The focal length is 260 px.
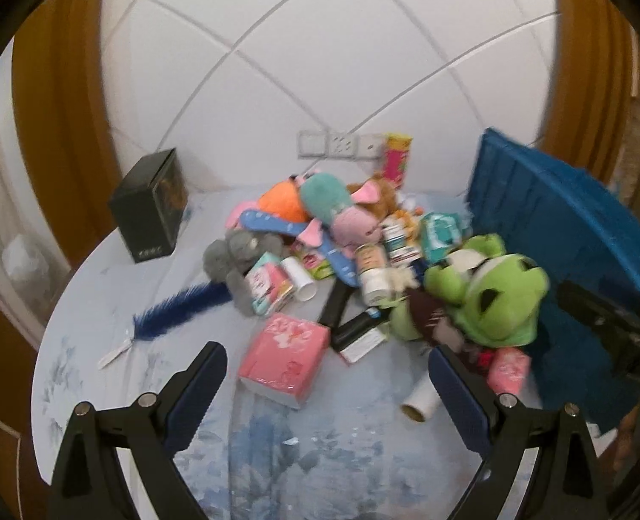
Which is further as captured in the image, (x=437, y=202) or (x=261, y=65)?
(x=437, y=202)

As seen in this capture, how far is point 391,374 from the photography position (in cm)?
35.4

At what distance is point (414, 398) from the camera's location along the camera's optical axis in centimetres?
29.0

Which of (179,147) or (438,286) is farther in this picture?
(179,147)

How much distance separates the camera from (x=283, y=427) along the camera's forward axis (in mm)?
294

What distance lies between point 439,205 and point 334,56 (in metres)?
0.537

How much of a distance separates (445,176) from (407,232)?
0.407m

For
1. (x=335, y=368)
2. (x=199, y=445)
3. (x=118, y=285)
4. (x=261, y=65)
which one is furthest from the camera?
(x=261, y=65)

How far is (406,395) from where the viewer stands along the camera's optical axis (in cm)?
32.7

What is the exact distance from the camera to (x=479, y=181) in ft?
1.561

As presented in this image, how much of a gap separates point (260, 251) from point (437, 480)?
1.483 ft

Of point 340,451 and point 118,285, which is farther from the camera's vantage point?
point 118,285

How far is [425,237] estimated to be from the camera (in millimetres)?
520

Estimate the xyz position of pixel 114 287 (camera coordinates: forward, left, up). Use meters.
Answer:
(0.458, 0.467, -0.056)

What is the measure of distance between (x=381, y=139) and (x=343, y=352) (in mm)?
613

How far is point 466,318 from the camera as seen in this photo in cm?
31.7

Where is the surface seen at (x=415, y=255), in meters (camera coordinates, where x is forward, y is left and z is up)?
(0.520, -0.199, 0.011)

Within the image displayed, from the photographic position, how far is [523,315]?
0.266m

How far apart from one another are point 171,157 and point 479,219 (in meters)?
0.762

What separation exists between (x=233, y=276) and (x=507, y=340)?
441mm

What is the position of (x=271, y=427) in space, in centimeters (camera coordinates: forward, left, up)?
(29.3, 6.6, -22.1)

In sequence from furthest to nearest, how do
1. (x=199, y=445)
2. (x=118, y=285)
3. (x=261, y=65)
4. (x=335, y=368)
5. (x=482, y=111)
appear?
1. (x=482, y=111)
2. (x=261, y=65)
3. (x=118, y=285)
4. (x=335, y=368)
5. (x=199, y=445)

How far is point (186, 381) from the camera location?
0.252 ft
